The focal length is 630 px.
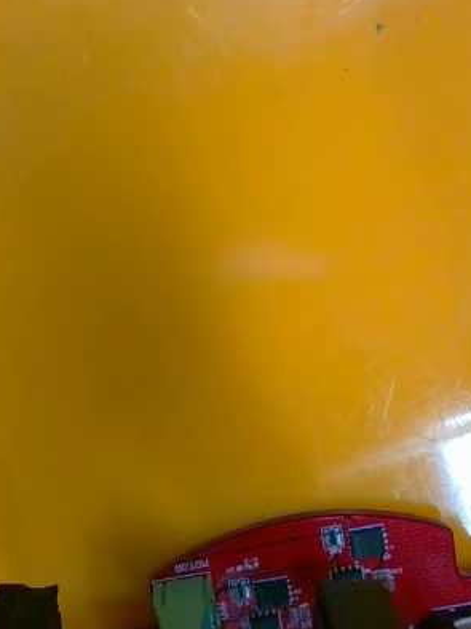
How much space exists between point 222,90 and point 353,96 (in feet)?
0.059

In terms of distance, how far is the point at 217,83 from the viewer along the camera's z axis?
8.5cm

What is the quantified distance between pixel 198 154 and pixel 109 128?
13mm

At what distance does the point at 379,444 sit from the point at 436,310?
2.5 cm

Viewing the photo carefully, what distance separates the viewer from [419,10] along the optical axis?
0.275 feet

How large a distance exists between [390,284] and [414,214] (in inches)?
0.44

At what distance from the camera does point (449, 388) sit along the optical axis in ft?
0.344

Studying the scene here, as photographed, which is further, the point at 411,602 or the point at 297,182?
the point at 411,602

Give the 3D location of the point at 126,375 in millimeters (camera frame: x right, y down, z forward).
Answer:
(-17, 10, 99)

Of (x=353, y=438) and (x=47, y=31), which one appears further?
(x=353, y=438)

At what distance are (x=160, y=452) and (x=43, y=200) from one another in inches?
1.79

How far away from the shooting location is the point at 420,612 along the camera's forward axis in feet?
0.376

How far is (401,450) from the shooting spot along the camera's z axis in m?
0.108

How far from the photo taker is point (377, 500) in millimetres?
111

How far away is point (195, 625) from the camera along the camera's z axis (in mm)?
103

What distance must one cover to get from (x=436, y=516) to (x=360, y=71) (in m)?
0.076

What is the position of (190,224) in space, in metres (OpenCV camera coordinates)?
(-0.007, -0.013, 0.092)

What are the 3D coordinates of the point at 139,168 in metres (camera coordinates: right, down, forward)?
(-0.014, -0.021, 0.088)

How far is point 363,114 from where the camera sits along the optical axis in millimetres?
88

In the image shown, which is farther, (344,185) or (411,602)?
(411,602)

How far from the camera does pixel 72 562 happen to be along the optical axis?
0.112 m
